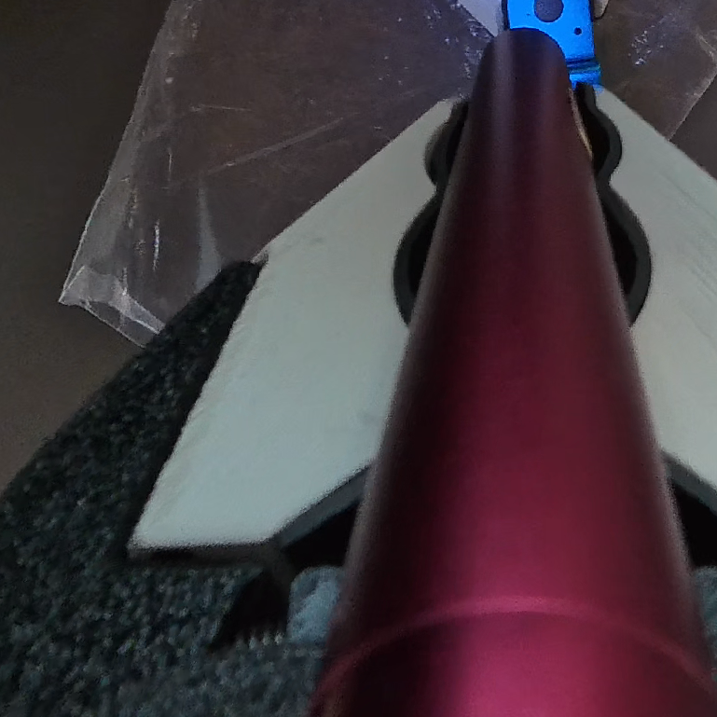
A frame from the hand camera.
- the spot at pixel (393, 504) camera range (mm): 60
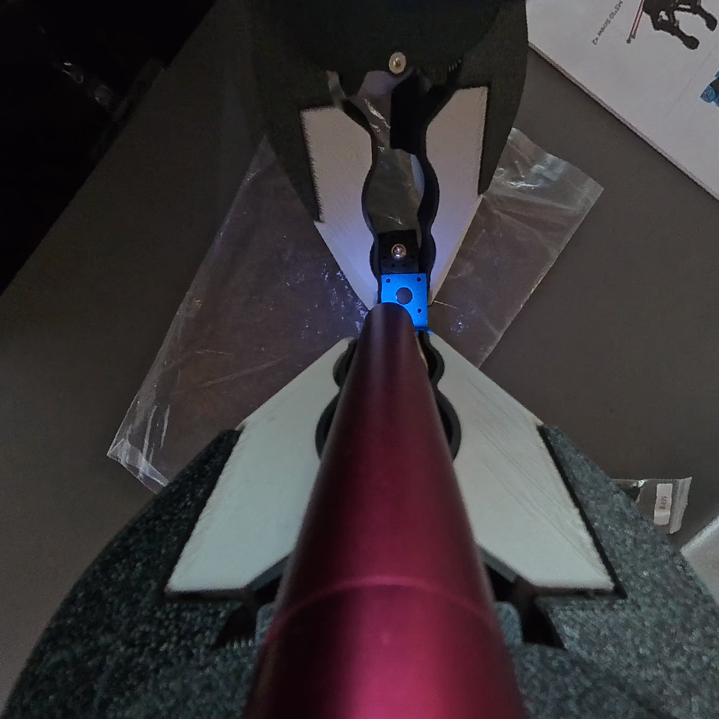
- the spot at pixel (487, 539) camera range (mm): 66
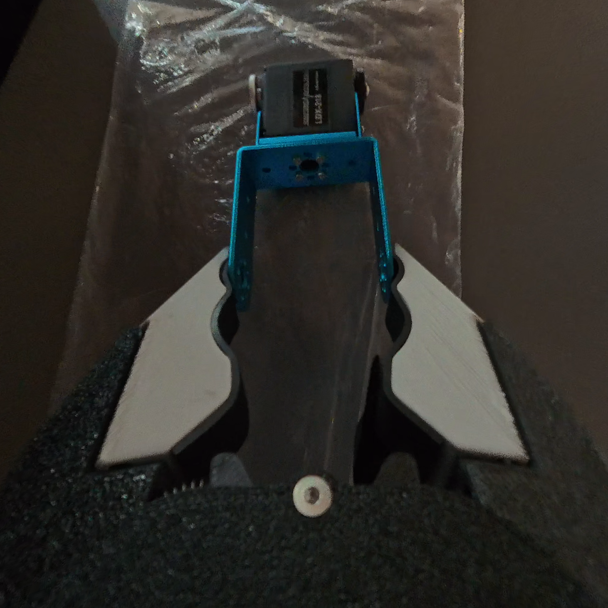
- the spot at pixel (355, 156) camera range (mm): 132
